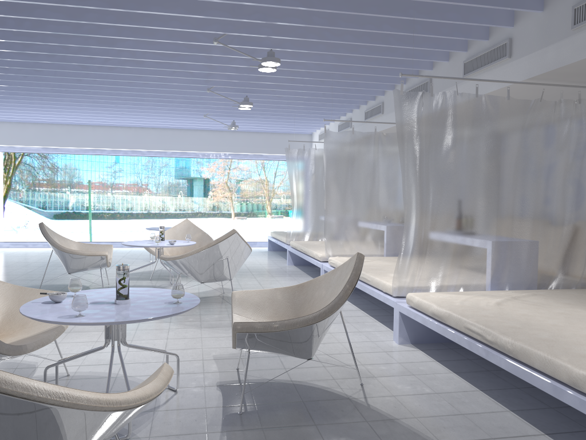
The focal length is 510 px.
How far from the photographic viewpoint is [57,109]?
27.2 feet

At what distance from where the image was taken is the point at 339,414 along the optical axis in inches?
98.1

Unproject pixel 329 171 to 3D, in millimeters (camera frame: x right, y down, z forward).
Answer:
(421, -567, 5876)

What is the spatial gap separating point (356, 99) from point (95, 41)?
3.59 metres

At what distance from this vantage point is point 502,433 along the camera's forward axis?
2310 millimetres

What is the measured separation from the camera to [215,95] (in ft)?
23.2

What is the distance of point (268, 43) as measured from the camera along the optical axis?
4.73m

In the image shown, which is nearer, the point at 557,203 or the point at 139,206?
the point at 557,203

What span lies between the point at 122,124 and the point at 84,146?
0.94 metres

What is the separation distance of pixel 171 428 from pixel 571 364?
1.74m

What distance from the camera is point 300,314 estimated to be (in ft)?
10.1

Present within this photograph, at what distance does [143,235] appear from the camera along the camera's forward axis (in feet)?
39.7

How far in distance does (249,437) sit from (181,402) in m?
0.53

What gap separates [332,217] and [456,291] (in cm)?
244

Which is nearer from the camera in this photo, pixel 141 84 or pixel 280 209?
pixel 141 84

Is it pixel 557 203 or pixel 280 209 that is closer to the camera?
pixel 557 203

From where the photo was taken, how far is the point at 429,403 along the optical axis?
104 inches

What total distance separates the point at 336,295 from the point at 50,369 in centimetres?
180

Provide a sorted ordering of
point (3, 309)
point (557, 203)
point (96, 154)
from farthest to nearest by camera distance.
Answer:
1. point (96, 154)
2. point (557, 203)
3. point (3, 309)

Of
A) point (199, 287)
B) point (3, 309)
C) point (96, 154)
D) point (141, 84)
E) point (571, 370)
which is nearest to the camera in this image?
point (571, 370)

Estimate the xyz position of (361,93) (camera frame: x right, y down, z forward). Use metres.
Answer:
(0.91, -1.68, 6.74)

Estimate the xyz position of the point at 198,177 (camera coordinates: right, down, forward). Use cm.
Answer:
(-229, -102, 1227)

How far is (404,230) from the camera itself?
3.83 m
